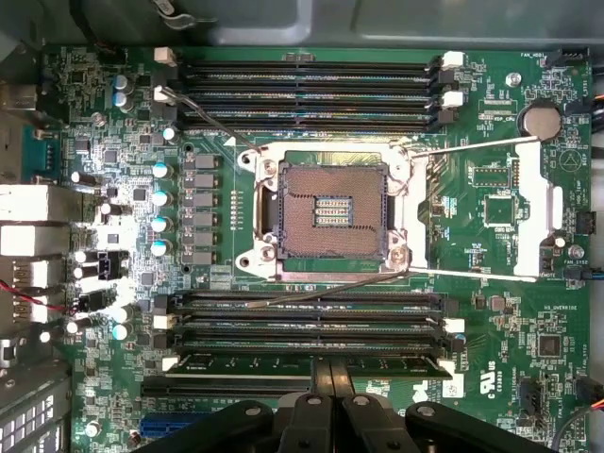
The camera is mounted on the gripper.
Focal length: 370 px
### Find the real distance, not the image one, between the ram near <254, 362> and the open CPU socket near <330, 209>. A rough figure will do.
around 9 cm

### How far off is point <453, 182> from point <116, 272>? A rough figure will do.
around 19 cm

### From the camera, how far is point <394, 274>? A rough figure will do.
around 20 cm

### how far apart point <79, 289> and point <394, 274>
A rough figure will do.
around 17 cm

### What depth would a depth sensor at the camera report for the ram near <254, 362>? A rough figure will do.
around 19 cm

